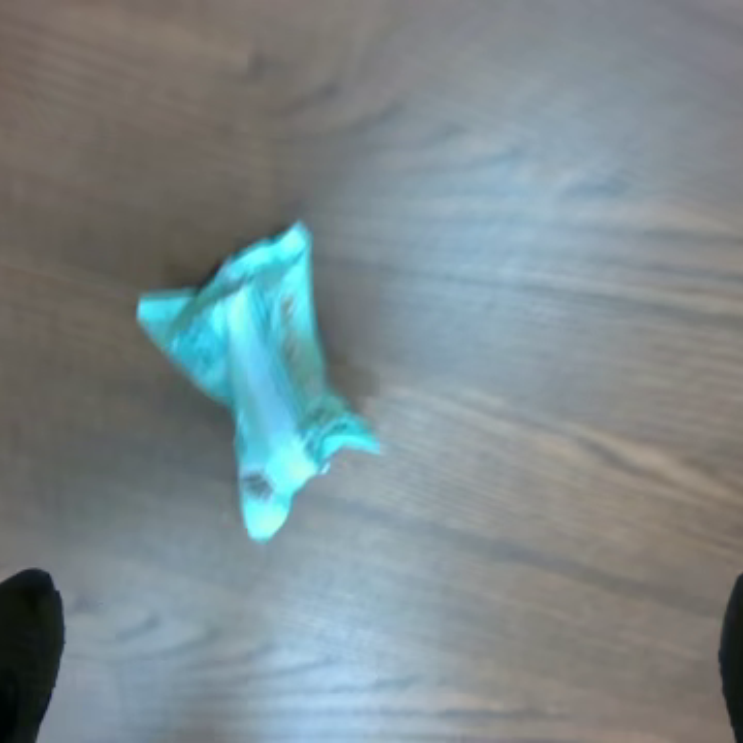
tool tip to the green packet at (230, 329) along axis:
0.192 m
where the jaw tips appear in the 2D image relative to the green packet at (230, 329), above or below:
Below
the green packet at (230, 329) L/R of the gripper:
Left
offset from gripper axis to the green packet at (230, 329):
Left 0.064 m / down 0.036 m
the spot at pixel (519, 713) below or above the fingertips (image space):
Below
